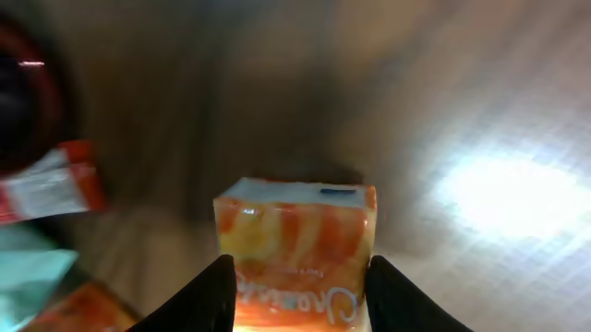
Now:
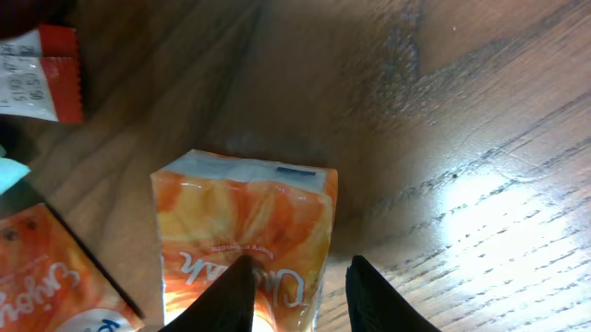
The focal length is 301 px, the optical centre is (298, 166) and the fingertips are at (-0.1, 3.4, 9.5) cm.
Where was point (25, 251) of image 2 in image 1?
[83, 322]
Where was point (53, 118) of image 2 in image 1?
[85, 209]
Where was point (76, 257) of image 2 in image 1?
[124, 318]
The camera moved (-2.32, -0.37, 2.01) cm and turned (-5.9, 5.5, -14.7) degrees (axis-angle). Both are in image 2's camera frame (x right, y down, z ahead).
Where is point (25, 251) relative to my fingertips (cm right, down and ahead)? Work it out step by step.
Same point in image 1: (83, 322)
Lens distortion: small
Corrected for the turn = (83, 322) rotated by (5.9, -5.5, 14.7) degrees = (15, 231)
Disparity in y = 231 - 251 = -20 px
Pixels from centre = 231 - 166 = 65 px
Depth = (focal length * move down - pixels from centre * move ahead) / disparity = (301 * (-0.37) - 65 * 2.01) / (-20) = (-111.37 - 130.65) / (-20) = -242.02 / (-20) = 12.1 cm
Right of the camera: about -11.1 cm
Down from the camera: about 3.5 cm
From the fingertips = (right, down, depth) - fingertips = (-11.1, 3.5, 12.1) - (-0.1, 3.4, 9.5) = (-11.0, 0.1, 2.6) cm
Between the fingers? no
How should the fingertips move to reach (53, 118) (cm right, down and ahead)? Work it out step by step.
Same point in image 1: (85, 209)
Lens distortion: small
Corrected for the turn = (85, 209) rotated by (5.9, -5.5, 14.7) degrees = (38, 117)
Disparity in x = 38 - 53 = -15 px
Pixels from centre = 38 - 298 = -260 px
Depth = (focal length * move right - pixels from centre * move ahead) / disparity = (301 * (-2.32) - (-260) * 2.01) / (-15) = (-698.32 - (-522.6)) / (-15) = -175.72 / (-15) = 11.7 cm
Right of the camera: about -9.7 cm
Down from the camera: about -1.9 cm
From the fingertips = (right, down, depth) - fingertips = (-9.7, -1.9, 11.7) - (-0.1, 3.4, 9.5) = (-9.6, -5.3, 2.2) cm
Between the fingers? no
